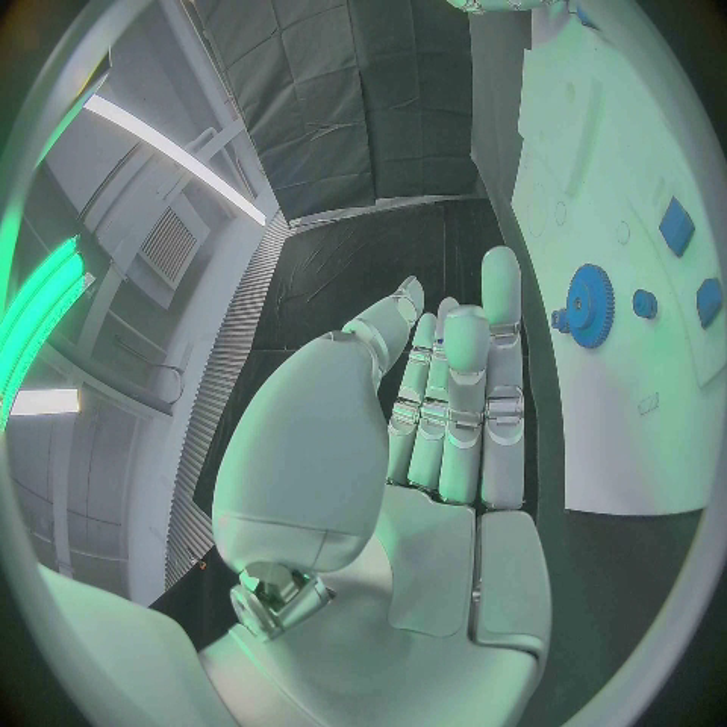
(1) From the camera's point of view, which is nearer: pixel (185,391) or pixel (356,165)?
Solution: pixel (356,165)
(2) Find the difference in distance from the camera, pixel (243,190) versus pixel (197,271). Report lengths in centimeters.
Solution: 31.1 cm
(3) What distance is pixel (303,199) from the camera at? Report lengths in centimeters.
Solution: 116.4 cm
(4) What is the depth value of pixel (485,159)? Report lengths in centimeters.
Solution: 35.7 cm
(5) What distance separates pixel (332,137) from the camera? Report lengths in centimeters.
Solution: 82.3 cm
